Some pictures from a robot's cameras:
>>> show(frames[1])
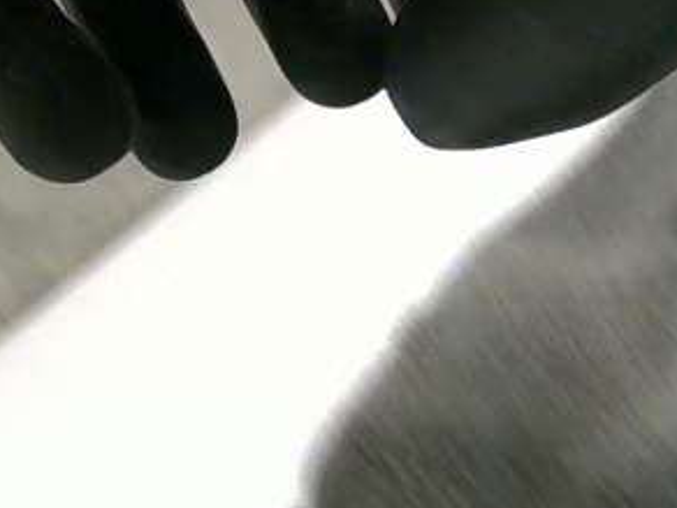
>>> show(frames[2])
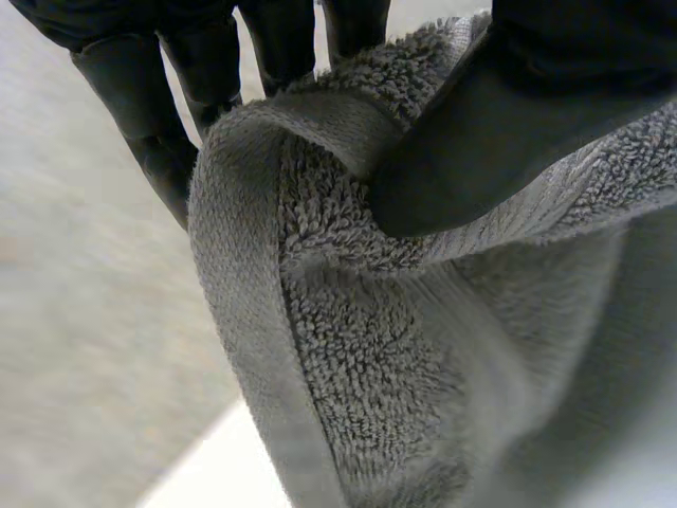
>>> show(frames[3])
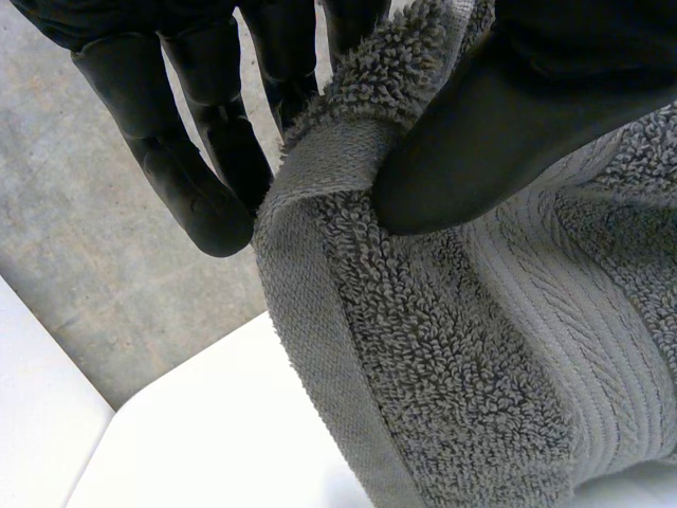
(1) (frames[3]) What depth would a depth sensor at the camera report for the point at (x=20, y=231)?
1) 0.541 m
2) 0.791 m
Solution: 1)
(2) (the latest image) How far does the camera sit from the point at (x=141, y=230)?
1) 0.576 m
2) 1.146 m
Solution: 1)
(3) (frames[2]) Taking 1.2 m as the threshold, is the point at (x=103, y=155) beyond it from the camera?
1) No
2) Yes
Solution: 1)
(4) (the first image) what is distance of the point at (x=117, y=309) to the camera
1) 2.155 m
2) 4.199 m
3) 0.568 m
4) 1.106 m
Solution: 3)
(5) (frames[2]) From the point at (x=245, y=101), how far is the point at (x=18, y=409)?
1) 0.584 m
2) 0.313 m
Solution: 1)
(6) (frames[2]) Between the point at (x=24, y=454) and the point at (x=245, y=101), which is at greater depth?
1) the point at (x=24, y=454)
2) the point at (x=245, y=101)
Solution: 2)
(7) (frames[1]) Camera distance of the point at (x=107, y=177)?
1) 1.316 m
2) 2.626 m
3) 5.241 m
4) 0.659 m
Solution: 4)
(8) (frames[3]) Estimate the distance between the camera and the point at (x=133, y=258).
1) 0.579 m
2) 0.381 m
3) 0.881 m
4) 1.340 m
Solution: 1)
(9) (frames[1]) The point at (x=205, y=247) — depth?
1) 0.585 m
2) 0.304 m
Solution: 1)
